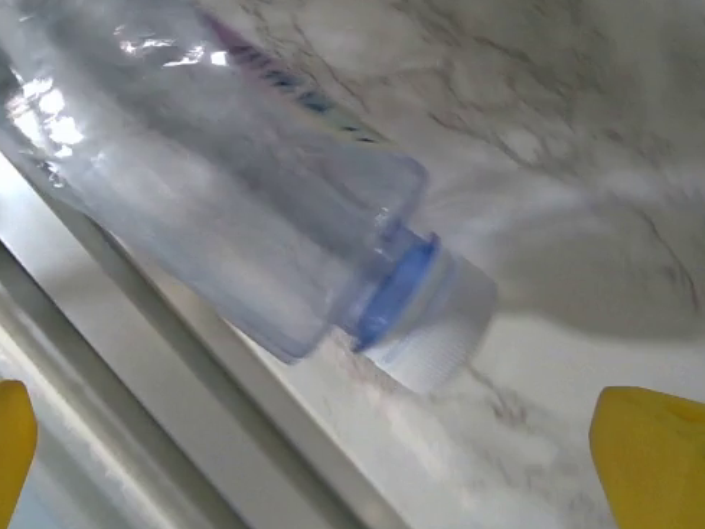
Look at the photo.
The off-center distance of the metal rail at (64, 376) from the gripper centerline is 0.079 m left.
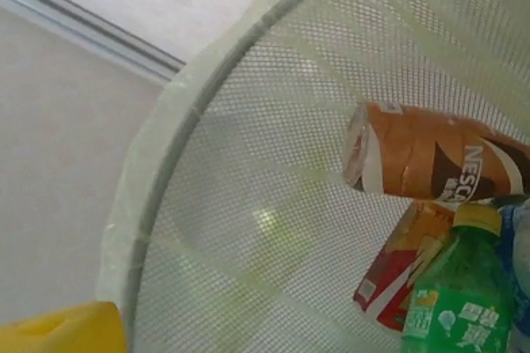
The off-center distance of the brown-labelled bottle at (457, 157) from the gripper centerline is 0.067 m right.
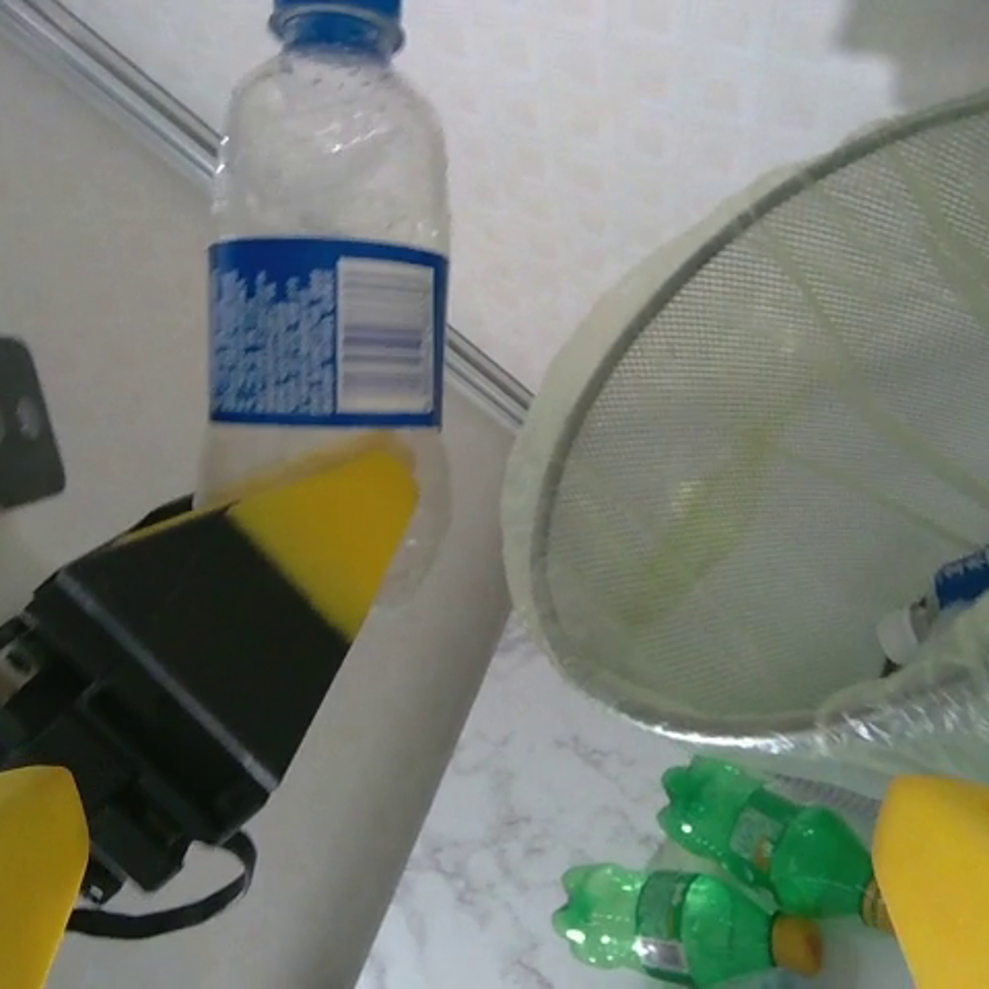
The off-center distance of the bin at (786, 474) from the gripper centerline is 0.161 m right.
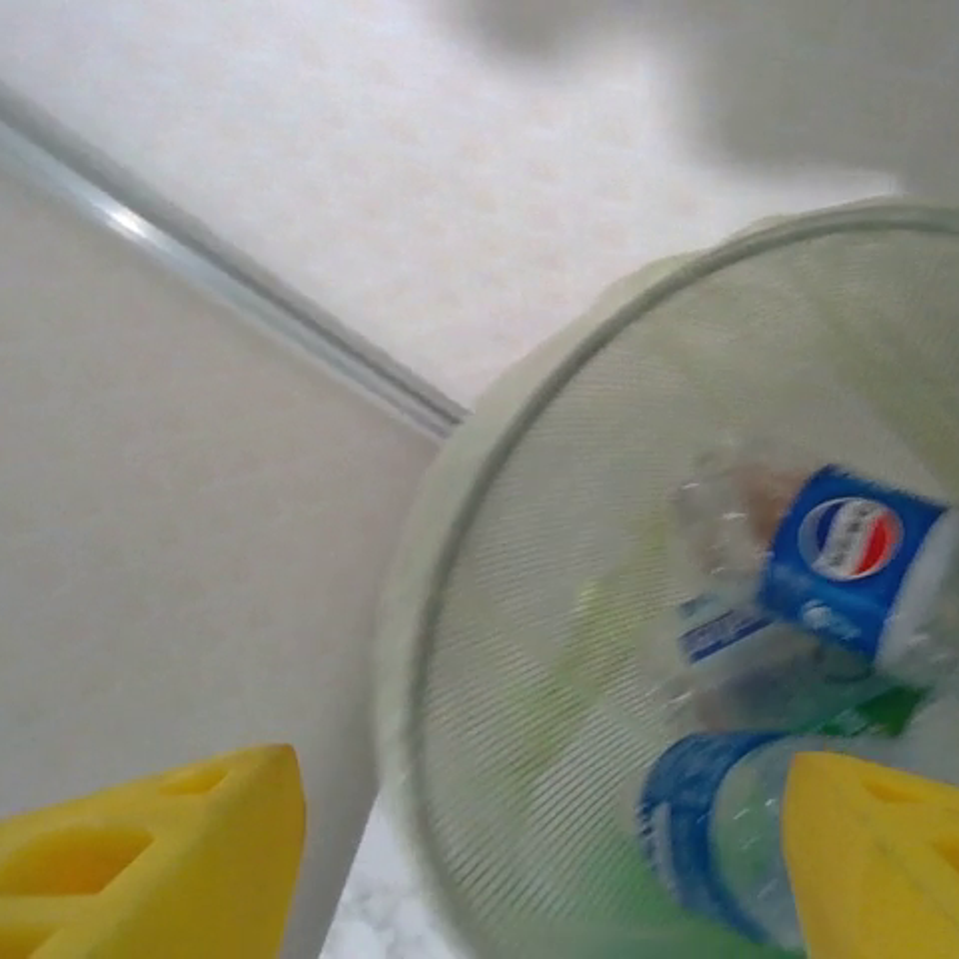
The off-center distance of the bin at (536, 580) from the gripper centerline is 0.004 m left.
